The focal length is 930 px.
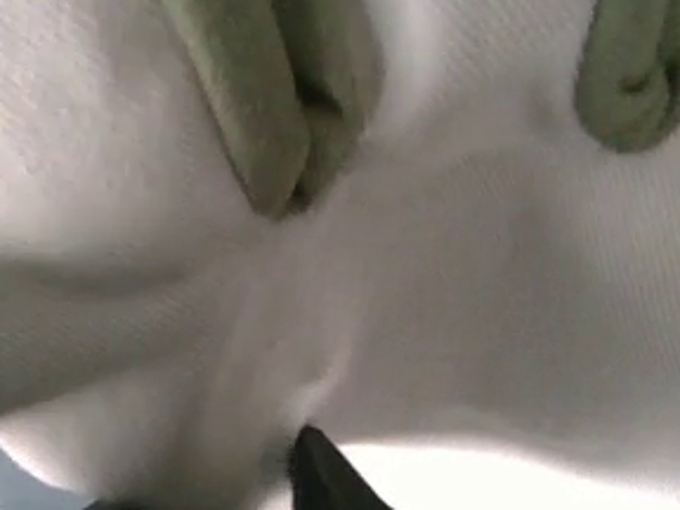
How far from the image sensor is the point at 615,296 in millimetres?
149

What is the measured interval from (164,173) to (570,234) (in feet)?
0.228

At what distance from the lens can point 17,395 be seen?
10.0 centimetres

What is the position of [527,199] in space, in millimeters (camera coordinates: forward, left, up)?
(143, -28, 8)

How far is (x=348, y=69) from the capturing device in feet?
0.373

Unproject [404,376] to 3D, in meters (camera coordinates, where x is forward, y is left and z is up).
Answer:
(0.158, -0.011, -0.021)

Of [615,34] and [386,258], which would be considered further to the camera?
[386,258]

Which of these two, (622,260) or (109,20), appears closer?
(109,20)

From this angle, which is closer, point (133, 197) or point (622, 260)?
point (133, 197)

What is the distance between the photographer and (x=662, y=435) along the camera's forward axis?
0.533ft

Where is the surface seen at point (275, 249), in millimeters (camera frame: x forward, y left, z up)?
(124, 9, 1)

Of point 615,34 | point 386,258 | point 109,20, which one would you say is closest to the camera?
point 109,20

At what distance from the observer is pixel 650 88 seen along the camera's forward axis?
0.407 ft

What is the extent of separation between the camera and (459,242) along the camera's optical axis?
146 millimetres

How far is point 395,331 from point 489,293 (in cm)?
1.7

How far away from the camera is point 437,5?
10.8 centimetres

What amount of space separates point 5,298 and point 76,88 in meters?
0.024

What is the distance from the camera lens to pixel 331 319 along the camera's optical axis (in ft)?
0.468

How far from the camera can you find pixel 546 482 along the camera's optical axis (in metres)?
0.173

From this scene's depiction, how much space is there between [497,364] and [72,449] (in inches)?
3.10

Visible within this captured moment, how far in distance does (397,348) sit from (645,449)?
49 millimetres

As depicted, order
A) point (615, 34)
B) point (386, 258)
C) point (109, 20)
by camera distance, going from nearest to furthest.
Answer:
point (109, 20)
point (615, 34)
point (386, 258)
